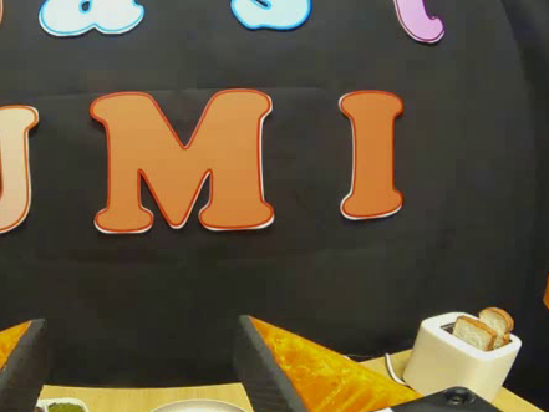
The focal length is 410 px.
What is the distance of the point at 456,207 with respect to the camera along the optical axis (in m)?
0.938

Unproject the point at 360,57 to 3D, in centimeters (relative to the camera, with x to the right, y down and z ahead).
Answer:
(21.1, -35.5, 82.0)

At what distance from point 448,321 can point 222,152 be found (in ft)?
2.014

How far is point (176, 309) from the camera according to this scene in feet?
2.706

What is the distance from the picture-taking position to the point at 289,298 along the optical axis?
84.6 centimetres

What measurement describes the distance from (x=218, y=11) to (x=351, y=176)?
485mm

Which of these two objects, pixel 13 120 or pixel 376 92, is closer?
pixel 13 120

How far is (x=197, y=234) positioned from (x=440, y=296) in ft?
2.172

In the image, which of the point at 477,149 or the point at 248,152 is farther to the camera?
the point at 477,149

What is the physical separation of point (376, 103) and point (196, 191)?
44.6 centimetres

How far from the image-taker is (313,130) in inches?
31.89

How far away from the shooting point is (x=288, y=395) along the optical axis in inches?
3.96

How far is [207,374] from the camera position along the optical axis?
2.832 feet

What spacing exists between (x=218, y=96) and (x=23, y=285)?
645 millimetres

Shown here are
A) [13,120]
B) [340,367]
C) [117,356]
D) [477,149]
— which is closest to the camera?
[340,367]

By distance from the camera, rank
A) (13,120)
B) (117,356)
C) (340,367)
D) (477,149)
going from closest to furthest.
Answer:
(340,367) < (13,120) < (117,356) < (477,149)

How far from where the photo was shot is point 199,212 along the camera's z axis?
79.7 centimetres

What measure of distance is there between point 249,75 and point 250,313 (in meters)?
0.566

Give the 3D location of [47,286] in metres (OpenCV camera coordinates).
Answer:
(-0.482, 0.219, 0.758)

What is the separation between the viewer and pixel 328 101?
2.664 feet

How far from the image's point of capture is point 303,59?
791 mm

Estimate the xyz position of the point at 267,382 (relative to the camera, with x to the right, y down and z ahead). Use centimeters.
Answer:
(0.2, 6.3, 11.6)

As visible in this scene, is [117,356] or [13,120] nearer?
[13,120]
